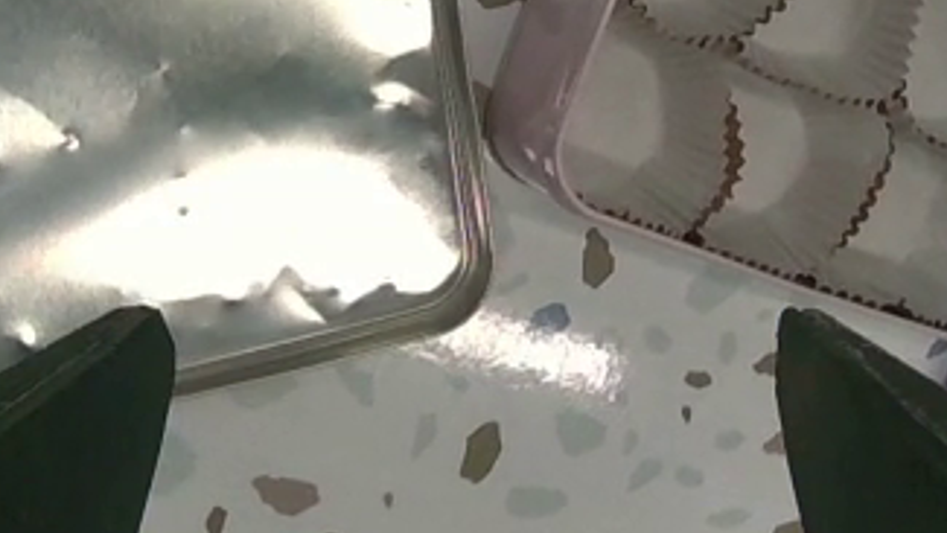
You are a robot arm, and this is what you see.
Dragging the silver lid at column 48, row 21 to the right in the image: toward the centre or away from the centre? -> toward the centre
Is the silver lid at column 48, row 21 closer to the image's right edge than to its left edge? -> no
